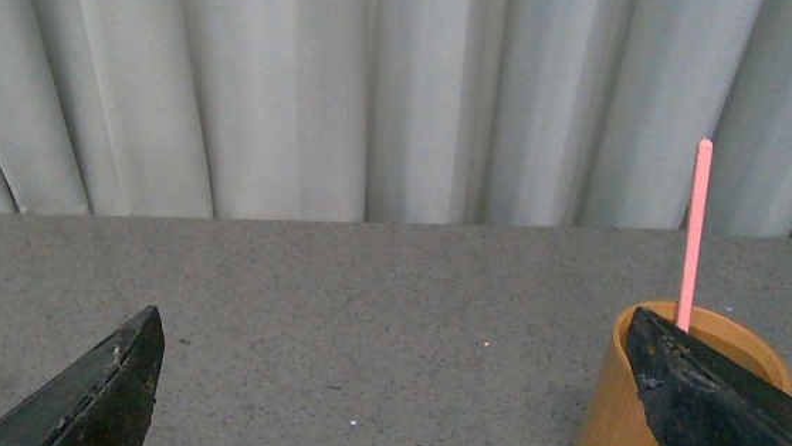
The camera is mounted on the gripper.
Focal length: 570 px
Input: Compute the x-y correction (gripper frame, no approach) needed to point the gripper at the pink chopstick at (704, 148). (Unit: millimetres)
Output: right: 198, then down: 66
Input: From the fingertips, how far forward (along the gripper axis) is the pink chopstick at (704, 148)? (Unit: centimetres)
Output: 21.2
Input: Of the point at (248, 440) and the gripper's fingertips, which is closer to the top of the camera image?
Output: the gripper's fingertips
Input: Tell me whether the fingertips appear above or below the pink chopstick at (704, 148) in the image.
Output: below
